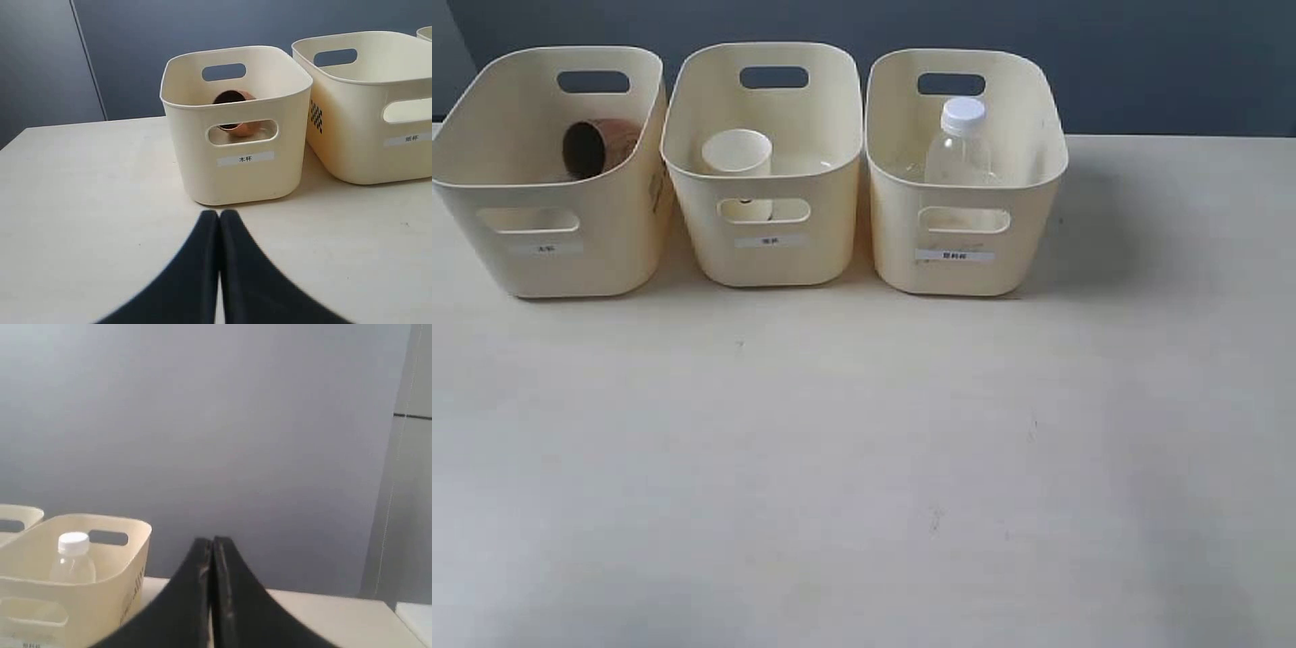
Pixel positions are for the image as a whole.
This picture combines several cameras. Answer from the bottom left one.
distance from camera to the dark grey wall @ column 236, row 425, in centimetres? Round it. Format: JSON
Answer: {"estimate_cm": 84}
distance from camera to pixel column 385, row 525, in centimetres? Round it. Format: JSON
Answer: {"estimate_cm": 88}
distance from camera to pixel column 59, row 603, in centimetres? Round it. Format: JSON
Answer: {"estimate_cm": 38}
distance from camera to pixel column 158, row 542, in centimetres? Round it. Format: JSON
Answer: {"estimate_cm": 90}
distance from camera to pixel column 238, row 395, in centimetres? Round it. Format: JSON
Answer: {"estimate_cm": 83}
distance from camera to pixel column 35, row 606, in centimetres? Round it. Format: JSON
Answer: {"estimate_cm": 53}
